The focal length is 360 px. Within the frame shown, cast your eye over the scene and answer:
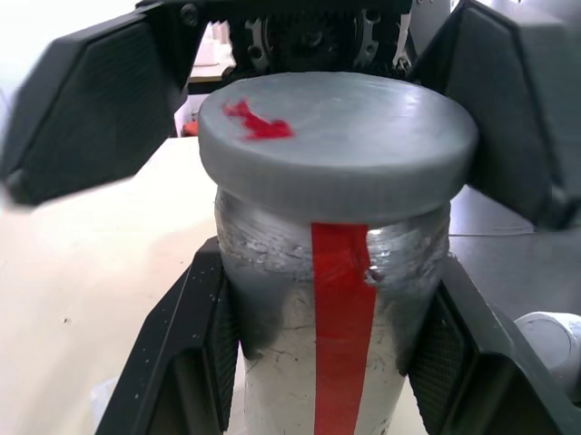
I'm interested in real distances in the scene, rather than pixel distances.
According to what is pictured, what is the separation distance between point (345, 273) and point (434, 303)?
0.90 inches

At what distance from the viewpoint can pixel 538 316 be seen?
343 mm

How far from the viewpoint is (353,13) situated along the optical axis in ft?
0.312

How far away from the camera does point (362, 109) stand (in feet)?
0.207

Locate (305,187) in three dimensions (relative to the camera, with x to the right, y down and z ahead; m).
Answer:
(0.002, -0.004, 0.051)

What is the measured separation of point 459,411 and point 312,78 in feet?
0.228

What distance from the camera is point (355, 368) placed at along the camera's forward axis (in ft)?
0.217

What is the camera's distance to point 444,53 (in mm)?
71

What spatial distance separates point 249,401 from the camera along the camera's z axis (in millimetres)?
88

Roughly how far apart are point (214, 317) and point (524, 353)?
0.051 metres

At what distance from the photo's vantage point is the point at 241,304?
6.9 cm

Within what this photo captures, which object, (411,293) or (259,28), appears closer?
(411,293)

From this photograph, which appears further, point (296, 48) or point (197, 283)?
point (296, 48)

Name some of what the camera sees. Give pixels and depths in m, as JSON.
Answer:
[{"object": "jar", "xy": [338, 363], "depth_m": 0.065}]

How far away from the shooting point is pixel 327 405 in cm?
7.2

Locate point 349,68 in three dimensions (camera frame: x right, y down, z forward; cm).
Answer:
(1.8, -4.5, 10.7)

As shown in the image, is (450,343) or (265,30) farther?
(265,30)

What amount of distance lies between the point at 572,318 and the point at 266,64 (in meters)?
0.372
